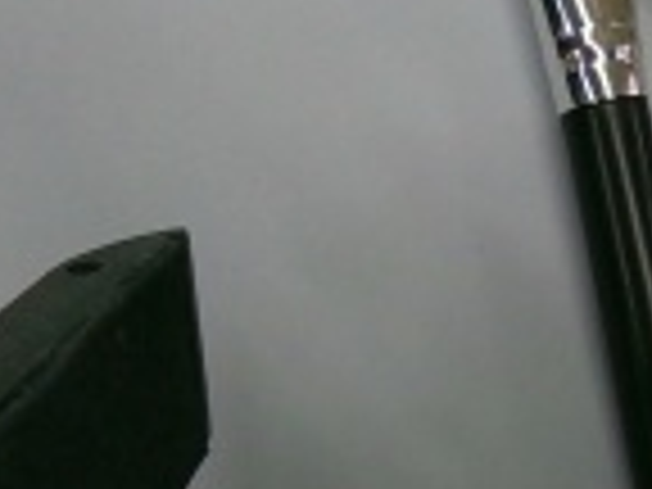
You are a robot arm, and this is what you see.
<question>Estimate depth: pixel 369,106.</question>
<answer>~0.131 metres.</answer>
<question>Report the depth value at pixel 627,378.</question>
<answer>~0.119 metres.</answer>
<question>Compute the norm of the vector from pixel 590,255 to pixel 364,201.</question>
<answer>~0.030 metres.</answer>
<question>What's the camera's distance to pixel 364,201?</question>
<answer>~0.129 metres.</answer>
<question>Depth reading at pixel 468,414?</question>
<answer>~0.125 metres.</answer>
